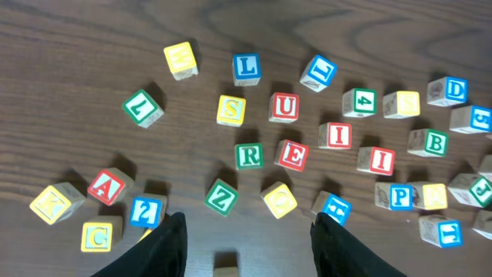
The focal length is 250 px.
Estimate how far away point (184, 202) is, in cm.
30.2
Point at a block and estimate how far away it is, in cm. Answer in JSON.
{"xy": [60, 199], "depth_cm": 25.9}
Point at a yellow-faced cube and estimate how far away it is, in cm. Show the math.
Position in the image: (231, 110)
Edge pixels: (228, 124), (233, 97)
Apparent size = sqrt((233 - 228)^2 + (124 - 97)^2) = 27 px
Physical size ≈ 3.2 cm
Distance from the camera = focal length * physical size / apparent size = 250 * 3.2 / 27 = 29.6 cm
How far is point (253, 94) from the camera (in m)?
0.321
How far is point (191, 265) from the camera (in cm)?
29.8
